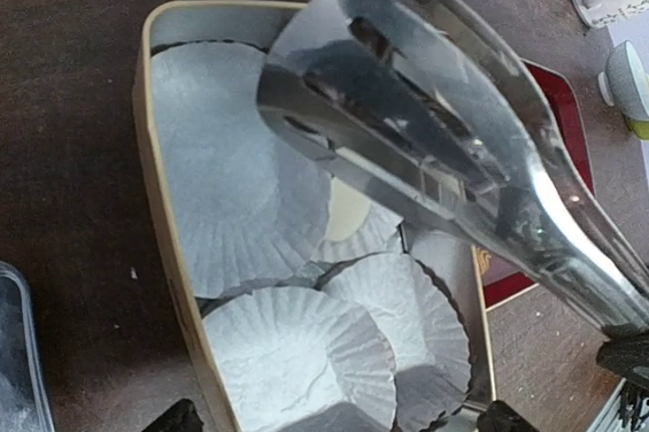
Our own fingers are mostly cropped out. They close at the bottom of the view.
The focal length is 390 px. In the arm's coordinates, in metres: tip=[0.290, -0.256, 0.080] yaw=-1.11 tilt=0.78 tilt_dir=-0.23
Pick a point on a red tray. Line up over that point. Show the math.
Red tray: at (504, 283)
Spot straight below the gripper: (255, 374)
Error right in the picture ≈ 0.163 m
Error up in the picture ≈ 0.036 m
Picture right, in the arm's axes = (cos(yaw), sin(yaw)) = (cos(-1.11), sin(-1.11)) = (0.445, -0.896)
Picture up, in the arm's axes = (-sin(yaw), cos(yaw)) = (0.896, 0.445)
Move = error right × picture right + error up × picture up = 0.163 × (0.445, -0.896) + 0.036 × (0.896, 0.445) = (0.105, -0.130) m
New position = tip + move = (0.290, -0.256) + (0.105, -0.130) = (0.395, -0.386) m
Distance to move = √(0.105² + (-0.130)²) = 0.167 m
Already lined up (within 0.02 m)? 0.167 ≥ 0.02, so no
